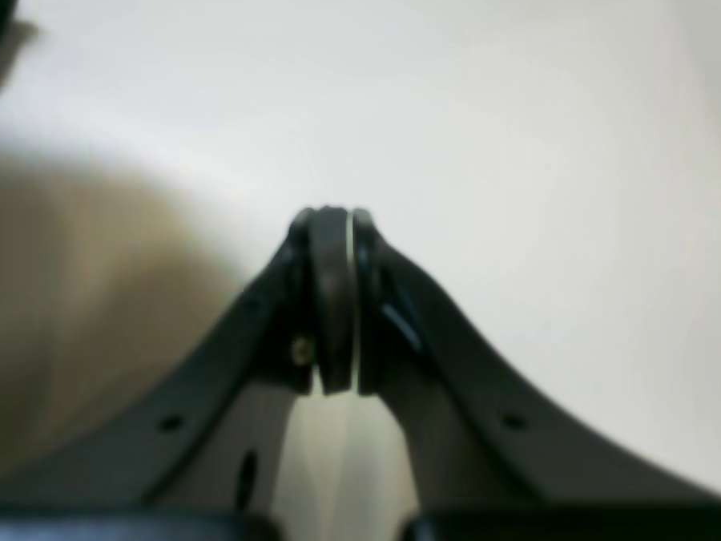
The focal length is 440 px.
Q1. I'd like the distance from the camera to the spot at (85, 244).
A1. Roughly 16.6 centimetres.

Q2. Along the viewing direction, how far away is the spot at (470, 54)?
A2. Around 21.4 centimetres.

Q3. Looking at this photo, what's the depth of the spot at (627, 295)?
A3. Roughly 17.3 centimetres from the viewpoint.

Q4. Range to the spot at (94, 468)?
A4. Around 4.9 centimetres.

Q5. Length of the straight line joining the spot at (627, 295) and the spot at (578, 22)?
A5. I'd say 14.6 centimetres.

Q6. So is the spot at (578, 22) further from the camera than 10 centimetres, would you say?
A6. yes

